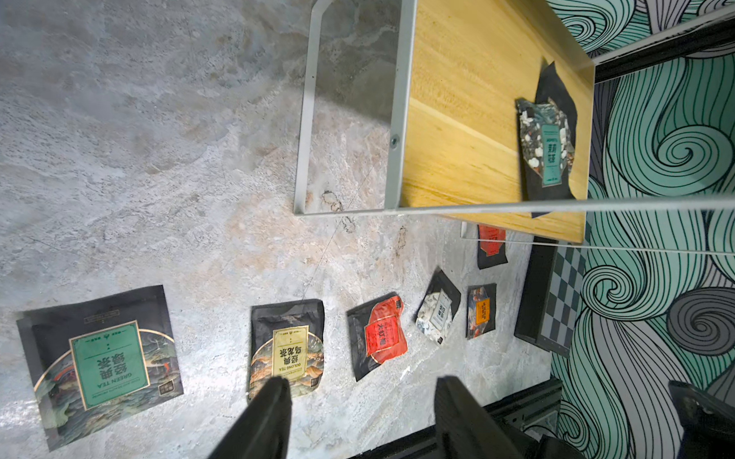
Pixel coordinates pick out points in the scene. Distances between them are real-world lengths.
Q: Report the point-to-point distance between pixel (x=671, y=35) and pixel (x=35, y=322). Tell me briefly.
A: approx 106.9 cm
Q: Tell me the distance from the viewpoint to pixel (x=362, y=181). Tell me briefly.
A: About 34.3 cm.
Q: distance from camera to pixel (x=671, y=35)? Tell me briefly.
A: Its depth is about 61.9 cm.
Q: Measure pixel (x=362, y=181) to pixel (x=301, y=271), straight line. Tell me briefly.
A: I get 12.2 cm.
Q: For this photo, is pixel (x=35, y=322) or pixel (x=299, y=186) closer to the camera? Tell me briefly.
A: pixel (x=35, y=322)
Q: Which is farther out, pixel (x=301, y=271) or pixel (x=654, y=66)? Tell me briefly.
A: Pixel (x=654, y=66) is the more distant one.
